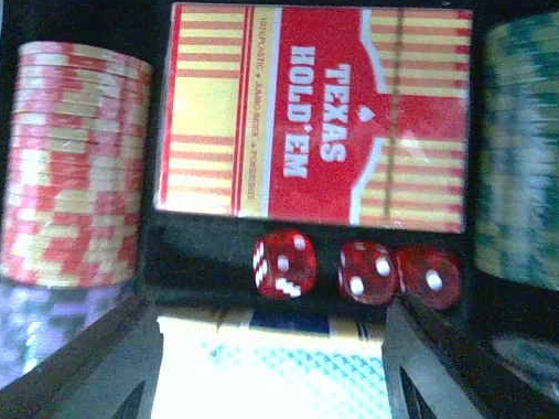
How far does the camera sit from the red die located at (x=283, y=254)?
Answer:
About 0.133 m
Width of the red die located at (x=283, y=254) please.
Answer:
About 0.019 m
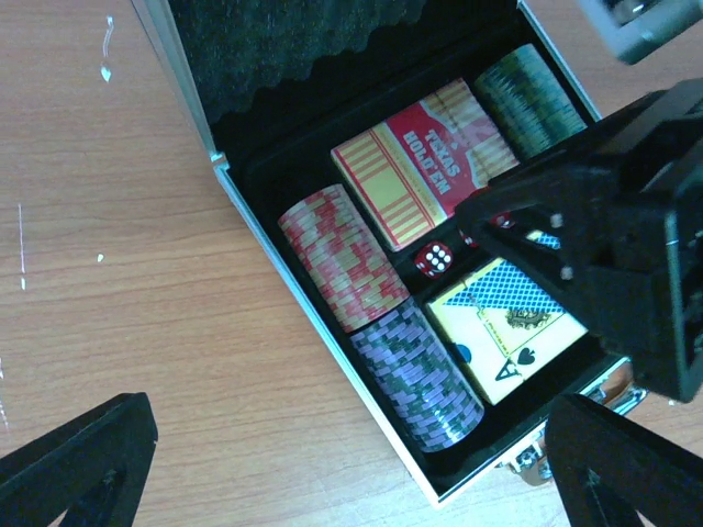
How far does the camera sit from the red die located at (x=433, y=260)?
Answer:
About 0.237 m
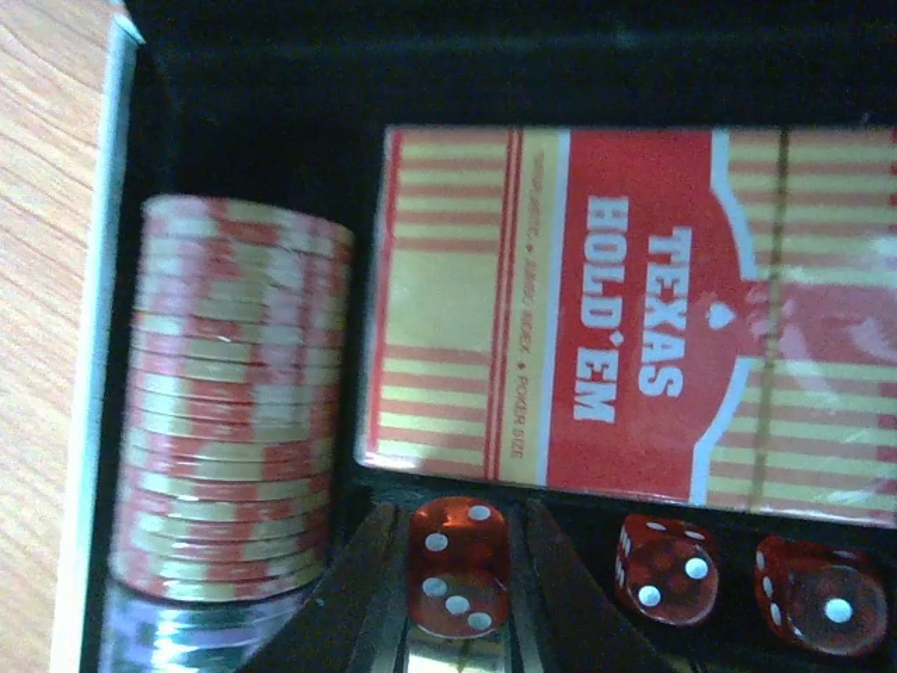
How far does the camera sit from the red die located at (x=667, y=571)?
Answer:
About 0.098 m
